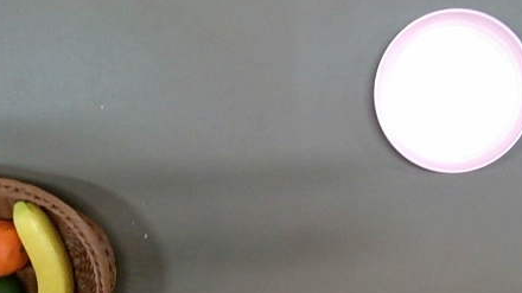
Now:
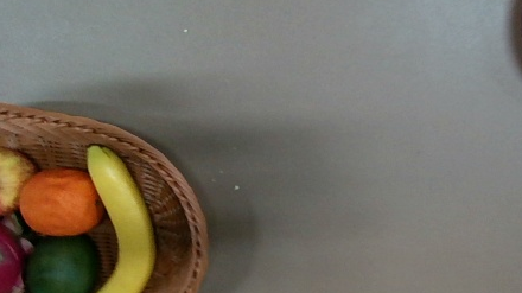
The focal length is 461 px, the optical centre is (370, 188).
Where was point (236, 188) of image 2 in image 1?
[146, 236]
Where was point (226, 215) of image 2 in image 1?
[137, 259]
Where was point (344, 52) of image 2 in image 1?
[232, 124]
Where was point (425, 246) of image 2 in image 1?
[309, 288]
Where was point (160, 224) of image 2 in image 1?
[80, 267]
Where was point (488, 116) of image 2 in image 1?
[356, 176]
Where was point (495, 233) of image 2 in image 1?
[370, 277]
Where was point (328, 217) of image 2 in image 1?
[223, 262]
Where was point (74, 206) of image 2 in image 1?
out of view
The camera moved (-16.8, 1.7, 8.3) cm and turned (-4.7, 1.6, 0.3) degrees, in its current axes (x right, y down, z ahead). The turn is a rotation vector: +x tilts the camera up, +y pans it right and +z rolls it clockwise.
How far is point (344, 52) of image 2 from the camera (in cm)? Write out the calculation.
Match in image 1: (232, 124)
Lens distortion: small
Corrected for the turn = (232, 124) rotated by (4.7, -1.6, -0.3) degrees = (215, 85)
Parallax in x = 215 - 344 = -129 px
Pixels from centre = 215 - 370 = -155 px
Depth = (focal length * move right - pixels from centre * move ahead) / parallax = (461 * (-16.8) - (-155) * 8.3) / (-129) = (-7744.8 - (-1286.5)) / (-129) = -6458.3 / (-129) = 50.1 cm
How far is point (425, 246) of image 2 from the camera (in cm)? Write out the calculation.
Match in image 1: (309, 288)
Lens distortion: small
Corrected for the turn = (309, 288) rotated by (4.7, -1.6, -0.3) degrees = (297, 250)
Parallax in x = 297 - 425 = -128 px
Pixels from centre = 297 - 370 = -73 px
Depth = (focal length * move right - pixels from centre * move ahead) / parallax = (461 * (-16.8) - (-73) * 8.3) / (-128) = (-7744.8 - (-605.9)) / (-128) = -7138.9 / (-128) = 55.8 cm
